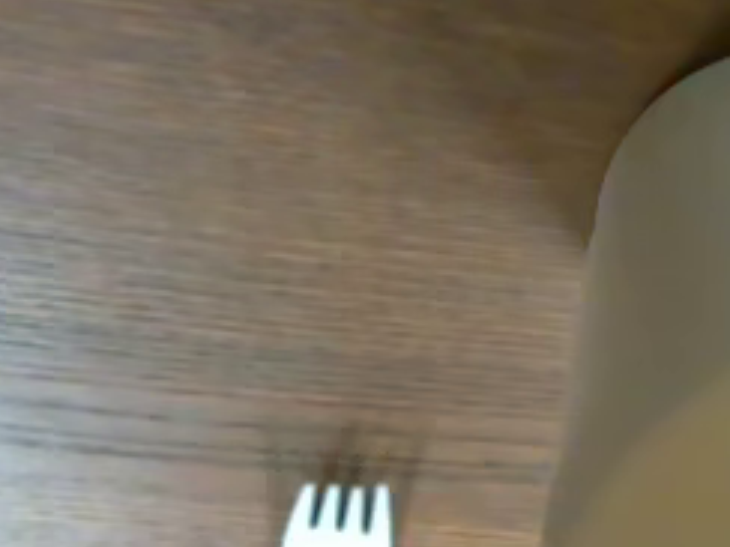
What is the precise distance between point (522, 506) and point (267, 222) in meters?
0.09

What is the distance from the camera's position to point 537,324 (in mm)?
207

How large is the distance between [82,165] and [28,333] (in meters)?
0.04

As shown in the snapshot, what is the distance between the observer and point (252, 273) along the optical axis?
0.679 ft

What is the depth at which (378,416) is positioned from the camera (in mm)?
223

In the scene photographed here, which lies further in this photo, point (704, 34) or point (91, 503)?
point (91, 503)

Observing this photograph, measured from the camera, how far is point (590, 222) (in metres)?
0.19

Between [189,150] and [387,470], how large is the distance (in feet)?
0.28

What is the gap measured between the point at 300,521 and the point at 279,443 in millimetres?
21

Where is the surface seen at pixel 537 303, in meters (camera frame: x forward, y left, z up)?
(0.205, -0.037, -0.006)

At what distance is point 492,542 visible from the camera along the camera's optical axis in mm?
239

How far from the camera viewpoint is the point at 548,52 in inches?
7.00

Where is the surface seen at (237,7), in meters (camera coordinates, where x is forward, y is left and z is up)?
(0.181, 0.021, 0.047)

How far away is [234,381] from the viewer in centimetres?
22.1

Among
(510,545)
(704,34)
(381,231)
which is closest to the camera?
(704,34)

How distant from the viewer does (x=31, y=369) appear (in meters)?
0.22

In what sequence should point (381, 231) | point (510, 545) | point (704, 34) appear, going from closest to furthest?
point (704, 34), point (381, 231), point (510, 545)

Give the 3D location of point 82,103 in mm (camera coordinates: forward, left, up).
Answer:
(192, 51, 31)

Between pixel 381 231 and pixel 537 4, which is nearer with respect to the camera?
pixel 537 4

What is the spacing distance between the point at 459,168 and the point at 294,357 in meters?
0.06

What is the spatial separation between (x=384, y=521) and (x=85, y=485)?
0.07m

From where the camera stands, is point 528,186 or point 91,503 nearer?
point 528,186

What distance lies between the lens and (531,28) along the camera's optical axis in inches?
6.94
